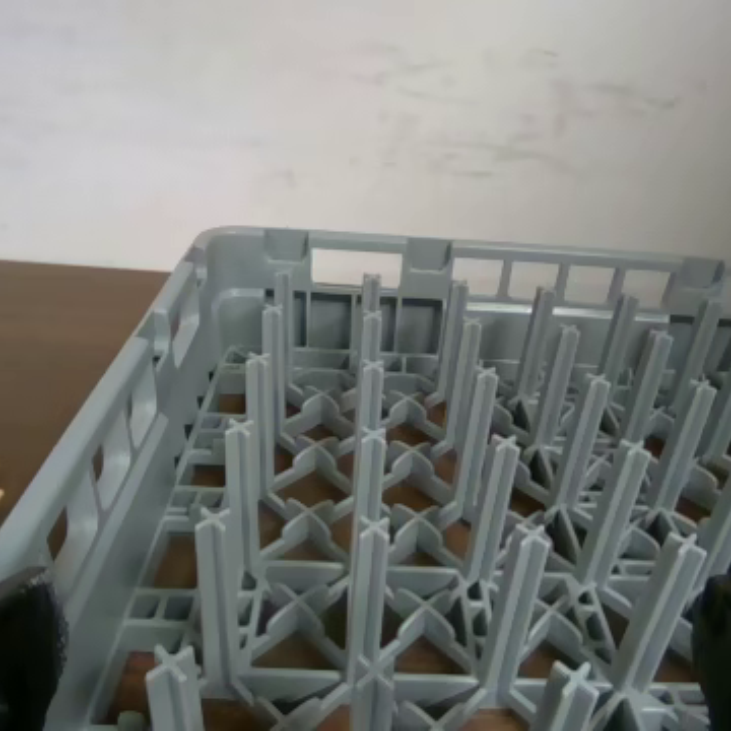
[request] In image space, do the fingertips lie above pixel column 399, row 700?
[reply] yes
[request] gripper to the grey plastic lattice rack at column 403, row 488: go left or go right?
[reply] right
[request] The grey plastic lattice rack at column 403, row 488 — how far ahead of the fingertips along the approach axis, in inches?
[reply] 9.1
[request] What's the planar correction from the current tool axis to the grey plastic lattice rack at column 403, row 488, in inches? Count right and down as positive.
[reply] [0.5, 5.6]
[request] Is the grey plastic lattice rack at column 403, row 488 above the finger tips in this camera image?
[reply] yes
